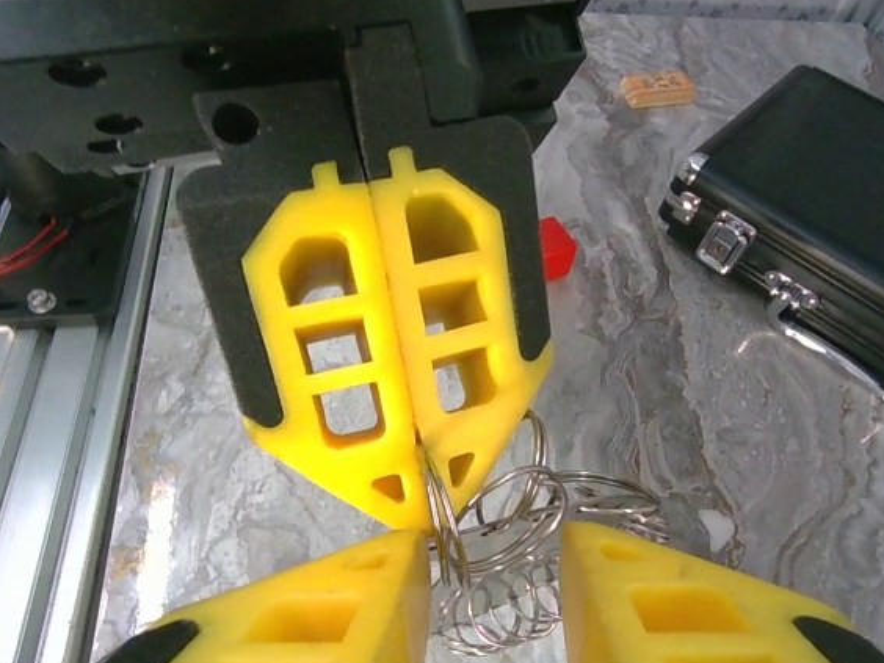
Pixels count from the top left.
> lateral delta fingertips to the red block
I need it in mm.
Right: 43 mm.
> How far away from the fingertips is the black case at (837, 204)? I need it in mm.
Roughly 376 mm.
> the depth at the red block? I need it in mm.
Roughly 380 mm.
